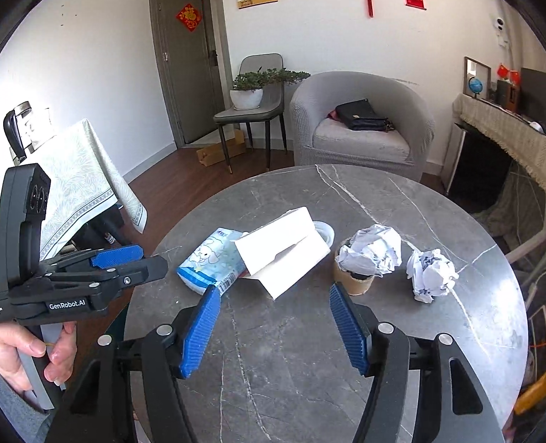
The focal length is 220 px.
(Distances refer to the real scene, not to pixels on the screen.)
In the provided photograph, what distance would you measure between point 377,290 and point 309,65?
62.56 inches

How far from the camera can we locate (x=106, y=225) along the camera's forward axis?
62.7 centimetres

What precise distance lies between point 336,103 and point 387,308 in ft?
4.487

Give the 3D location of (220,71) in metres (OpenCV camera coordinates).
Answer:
(-0.680, -1.972, 2.293)

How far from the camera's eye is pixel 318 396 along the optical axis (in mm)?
118

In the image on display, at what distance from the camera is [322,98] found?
1.100 meters

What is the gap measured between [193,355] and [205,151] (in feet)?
6.285

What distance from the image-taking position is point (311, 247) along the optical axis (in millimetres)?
195

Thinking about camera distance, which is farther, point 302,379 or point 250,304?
point 250,304

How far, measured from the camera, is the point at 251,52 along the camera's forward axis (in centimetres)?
130.0

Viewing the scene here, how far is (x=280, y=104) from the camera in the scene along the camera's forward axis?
1.324m

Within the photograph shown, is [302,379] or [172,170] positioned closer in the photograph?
[302,379]

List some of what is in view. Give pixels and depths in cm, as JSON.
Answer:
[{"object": "round grey marble table", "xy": [310, 380], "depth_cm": 12.9}]

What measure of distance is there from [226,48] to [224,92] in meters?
1.252

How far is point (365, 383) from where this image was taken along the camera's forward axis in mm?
119

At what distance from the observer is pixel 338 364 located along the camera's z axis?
0.446 feet

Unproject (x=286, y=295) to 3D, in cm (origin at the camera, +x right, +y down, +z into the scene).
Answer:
(1.2, 6.8, 19.1)

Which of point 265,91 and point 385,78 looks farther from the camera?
point 265,91
